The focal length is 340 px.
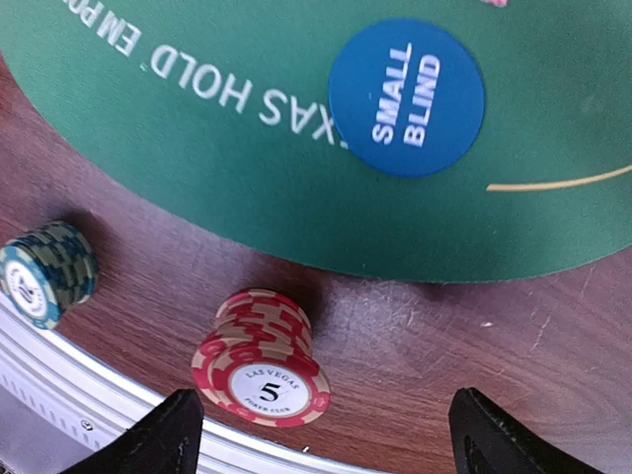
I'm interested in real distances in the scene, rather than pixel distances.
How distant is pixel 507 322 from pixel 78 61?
0.20m

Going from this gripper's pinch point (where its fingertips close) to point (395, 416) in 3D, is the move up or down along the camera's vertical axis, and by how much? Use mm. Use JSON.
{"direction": "down", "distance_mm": 36}

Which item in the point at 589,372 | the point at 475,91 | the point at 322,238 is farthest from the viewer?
the point at 589,372

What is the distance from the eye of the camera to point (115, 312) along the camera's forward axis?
0.446 feet

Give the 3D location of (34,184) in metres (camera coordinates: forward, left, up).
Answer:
(0.115, 0.134, 0.023)

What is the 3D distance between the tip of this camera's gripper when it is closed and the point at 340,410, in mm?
64

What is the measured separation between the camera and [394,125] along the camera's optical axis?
9.5 centimetres

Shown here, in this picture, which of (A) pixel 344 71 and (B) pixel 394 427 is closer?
(A) pixel 344 71

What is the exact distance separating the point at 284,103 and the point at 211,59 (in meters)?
0.03

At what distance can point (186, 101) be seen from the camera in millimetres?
99

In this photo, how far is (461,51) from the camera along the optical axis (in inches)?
3.35

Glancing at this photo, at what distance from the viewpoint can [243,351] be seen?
0.10 m

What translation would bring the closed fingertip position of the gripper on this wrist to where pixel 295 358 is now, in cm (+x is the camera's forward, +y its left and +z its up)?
(0.3, 0.9, 1.8)

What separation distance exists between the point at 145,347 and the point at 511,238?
0.548 ft

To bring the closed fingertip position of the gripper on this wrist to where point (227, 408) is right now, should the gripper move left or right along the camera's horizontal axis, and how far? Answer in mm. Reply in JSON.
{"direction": "left", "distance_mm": 35}

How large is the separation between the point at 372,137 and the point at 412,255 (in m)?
0.04

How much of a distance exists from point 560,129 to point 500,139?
0.03m

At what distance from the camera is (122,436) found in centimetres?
6.3

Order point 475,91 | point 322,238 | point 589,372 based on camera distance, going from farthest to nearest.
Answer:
point 589,372 → point 322,238 → point 475,91

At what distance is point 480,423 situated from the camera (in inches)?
2.89

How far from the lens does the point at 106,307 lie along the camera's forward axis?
0.445 feet

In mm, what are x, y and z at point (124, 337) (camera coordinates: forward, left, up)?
(141, 97, -51)

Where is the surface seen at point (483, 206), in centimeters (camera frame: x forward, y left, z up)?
(10.5, -5.5, 0.9)

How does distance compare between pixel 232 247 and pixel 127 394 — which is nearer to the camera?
pixel 232 247

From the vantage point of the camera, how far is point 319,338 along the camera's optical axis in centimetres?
13.2

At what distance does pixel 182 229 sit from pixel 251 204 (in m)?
0.03

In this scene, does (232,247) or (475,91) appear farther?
(232,247)
